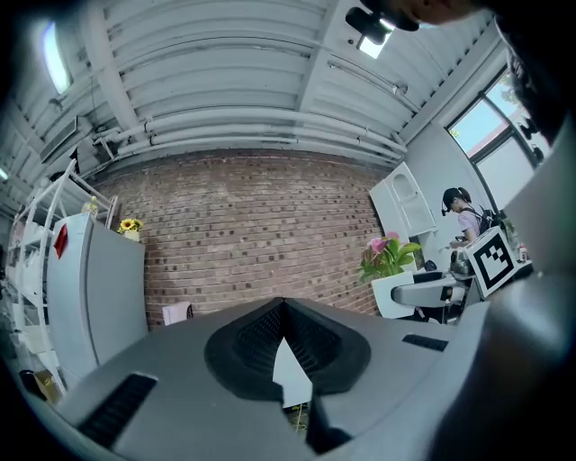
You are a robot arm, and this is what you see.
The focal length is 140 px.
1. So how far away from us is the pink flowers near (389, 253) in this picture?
0.20m
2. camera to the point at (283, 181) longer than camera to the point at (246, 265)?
yes
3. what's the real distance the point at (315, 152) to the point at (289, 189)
0.79m
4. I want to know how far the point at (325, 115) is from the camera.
1.46m
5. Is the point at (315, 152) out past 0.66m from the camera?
yes
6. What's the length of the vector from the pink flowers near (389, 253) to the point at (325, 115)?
2.03m
